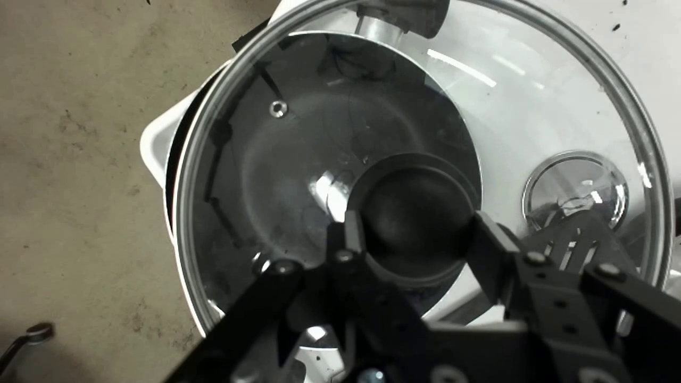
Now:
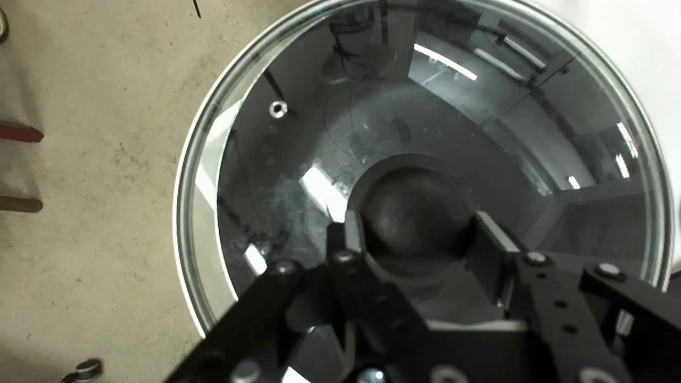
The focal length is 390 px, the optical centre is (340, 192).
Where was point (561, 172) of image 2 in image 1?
hidden
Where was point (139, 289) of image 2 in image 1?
[90, 255]
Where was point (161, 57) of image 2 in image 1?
[108, 23]
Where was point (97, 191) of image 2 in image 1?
[43, 157]
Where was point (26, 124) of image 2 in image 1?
out of view
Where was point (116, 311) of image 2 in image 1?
[67, 276]
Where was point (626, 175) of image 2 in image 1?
hidden
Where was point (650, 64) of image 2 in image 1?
[507, 87]
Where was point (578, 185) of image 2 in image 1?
hidden
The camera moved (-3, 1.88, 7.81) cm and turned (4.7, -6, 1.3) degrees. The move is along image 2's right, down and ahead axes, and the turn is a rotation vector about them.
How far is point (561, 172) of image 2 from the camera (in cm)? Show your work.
Same point in image 1: hidden, so can't triangulate
Depth: about 20.7 cm
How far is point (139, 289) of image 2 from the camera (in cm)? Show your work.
Same point in image 1: (90, 255)
Lens distortion: small
With the camera's turn undone = (90, 255) rotated by (-4.7, 6, -1.3) degrees = (142, 289)
Disparity in x = 142 - 139 = 3 px, too small to triangulate
Depth: about 122.3 cm
